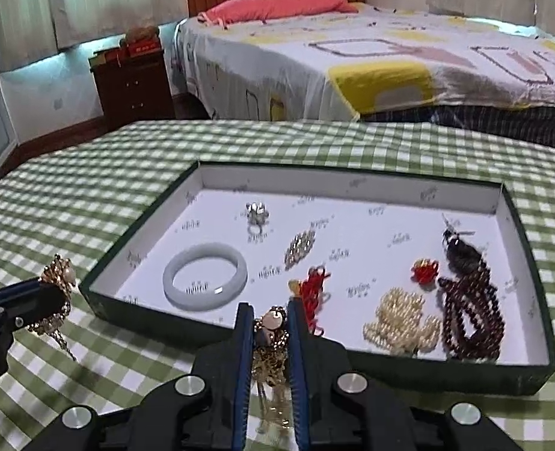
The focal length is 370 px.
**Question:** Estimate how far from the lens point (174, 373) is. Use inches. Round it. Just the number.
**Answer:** 9

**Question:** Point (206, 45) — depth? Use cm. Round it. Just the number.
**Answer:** 143

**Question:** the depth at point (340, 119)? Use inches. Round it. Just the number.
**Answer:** 24

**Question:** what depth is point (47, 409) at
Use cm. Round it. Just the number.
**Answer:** 20

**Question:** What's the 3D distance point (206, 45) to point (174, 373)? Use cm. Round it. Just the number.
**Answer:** 151

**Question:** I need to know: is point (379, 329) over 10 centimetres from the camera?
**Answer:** yes

